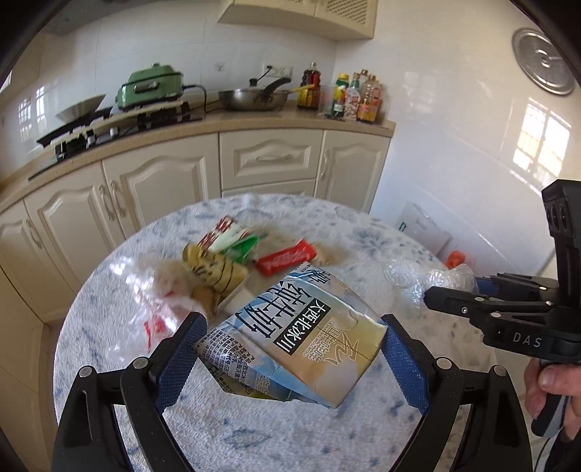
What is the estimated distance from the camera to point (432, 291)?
0.151m

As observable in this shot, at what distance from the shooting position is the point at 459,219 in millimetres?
751

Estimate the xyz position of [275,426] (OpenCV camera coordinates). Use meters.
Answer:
(-0.013, 0.138, 0.145)

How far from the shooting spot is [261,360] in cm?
8.7

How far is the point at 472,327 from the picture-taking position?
0.737 feet

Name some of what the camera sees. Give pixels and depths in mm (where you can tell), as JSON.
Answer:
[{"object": "clear bag", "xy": [145, 290]}, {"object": "carton", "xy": [290, 333], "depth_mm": 97}, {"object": "wad", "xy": [429, 279], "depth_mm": 158}]

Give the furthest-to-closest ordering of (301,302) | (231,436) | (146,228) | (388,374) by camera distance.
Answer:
(146,228), (388,374), (231,436), (301,302)

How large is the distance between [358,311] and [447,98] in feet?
3.335

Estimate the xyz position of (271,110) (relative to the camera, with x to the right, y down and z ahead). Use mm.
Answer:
(-86, -617, 839)

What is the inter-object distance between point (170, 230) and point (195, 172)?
44.6cm

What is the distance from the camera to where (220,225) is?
0.927ft

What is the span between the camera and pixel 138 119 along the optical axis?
65.2 cm

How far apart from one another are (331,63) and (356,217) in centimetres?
131.8

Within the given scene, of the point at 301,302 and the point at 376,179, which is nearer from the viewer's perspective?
the point at 301,302

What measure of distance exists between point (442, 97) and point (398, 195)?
549mm

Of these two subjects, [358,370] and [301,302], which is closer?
[358,370]

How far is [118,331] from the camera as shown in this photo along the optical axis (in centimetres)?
18.3

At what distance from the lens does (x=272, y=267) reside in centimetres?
26.5
